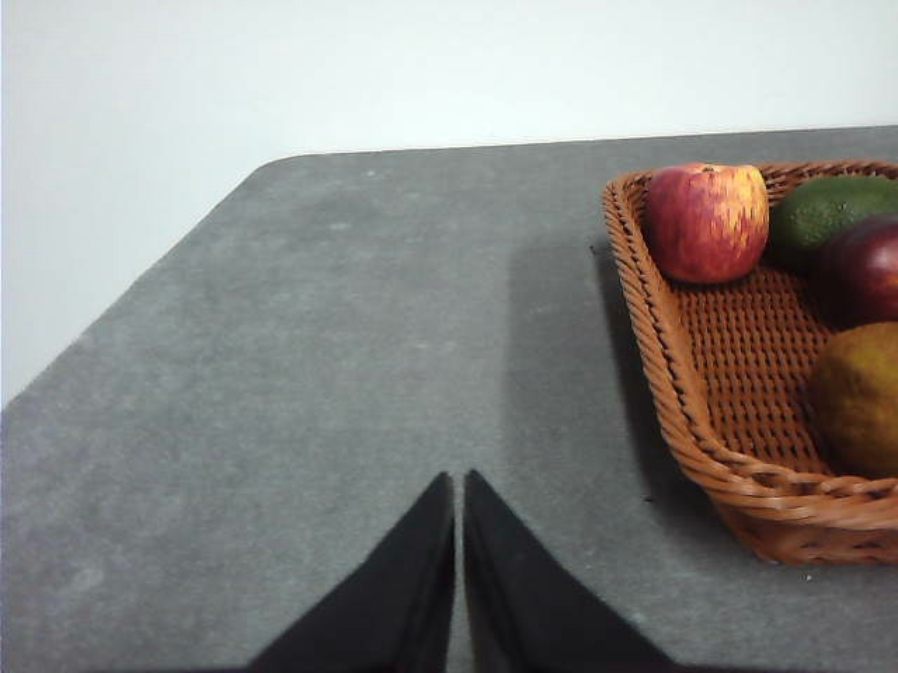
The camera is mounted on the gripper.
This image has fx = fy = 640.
**From the jaws, how far left or right is the dark red fruit at pixel (870, 265)?**
7.8 inches right.

**I need the approach-axis distance from the fingertips to the dark red fruit at pixel (870, 265).**
7.8 inches.

